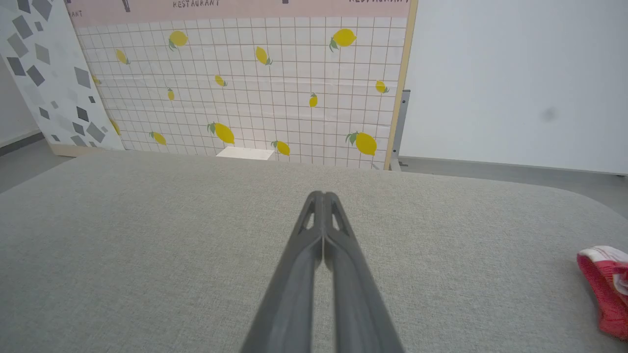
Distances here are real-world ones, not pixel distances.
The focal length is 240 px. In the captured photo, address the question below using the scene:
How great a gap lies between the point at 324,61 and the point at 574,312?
81.5cm

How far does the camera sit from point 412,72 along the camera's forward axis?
0.918 m

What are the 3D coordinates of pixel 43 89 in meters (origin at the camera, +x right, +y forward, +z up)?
(-1.303, 1.097, 0.419)

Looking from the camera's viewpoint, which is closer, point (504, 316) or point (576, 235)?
point (504, 316)

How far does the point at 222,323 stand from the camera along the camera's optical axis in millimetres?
204

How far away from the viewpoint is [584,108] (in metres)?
0.851

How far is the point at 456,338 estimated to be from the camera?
0.624 feet

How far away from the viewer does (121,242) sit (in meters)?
0.281

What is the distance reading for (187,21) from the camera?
825 mm

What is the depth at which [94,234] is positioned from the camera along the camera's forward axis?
0.292 metres

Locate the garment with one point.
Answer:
(606,289)

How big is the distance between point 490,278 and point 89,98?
1.540 metres

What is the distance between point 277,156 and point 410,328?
0.882 m

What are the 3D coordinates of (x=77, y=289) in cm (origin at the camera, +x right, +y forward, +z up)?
(-23.3, 22.9, -11.2)

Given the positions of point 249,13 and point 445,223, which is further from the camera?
point 249,13

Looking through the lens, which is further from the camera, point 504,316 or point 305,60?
point 305,60

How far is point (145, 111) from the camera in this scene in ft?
3.453

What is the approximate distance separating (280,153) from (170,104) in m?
0.510
